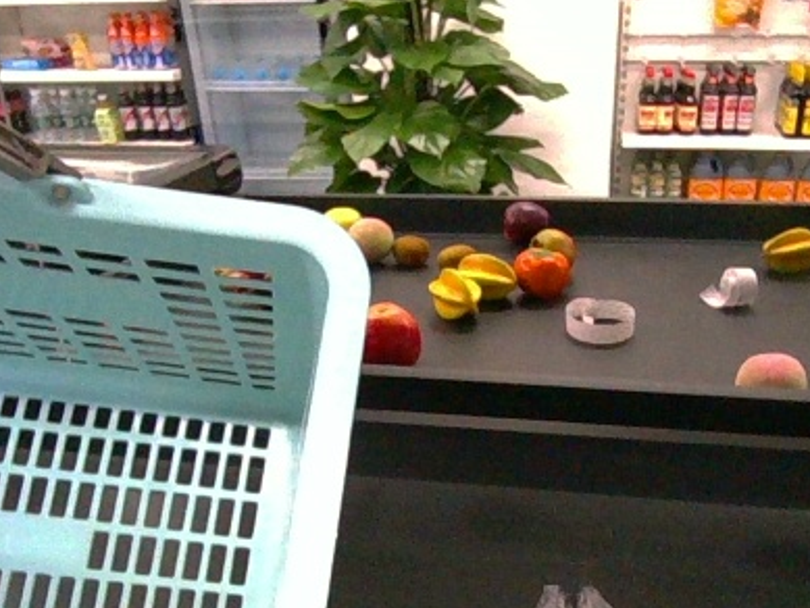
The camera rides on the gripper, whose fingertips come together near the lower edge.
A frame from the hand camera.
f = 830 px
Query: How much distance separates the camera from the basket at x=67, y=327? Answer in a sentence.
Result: From the viewpoint of this photo, the basket at x=67, y=327 is 0.427m away.
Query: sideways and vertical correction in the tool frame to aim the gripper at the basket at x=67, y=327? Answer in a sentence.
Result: To center the basket at x=67, y=327 on the tool axis, the gripper moves 0.224m left and 0.103m down.
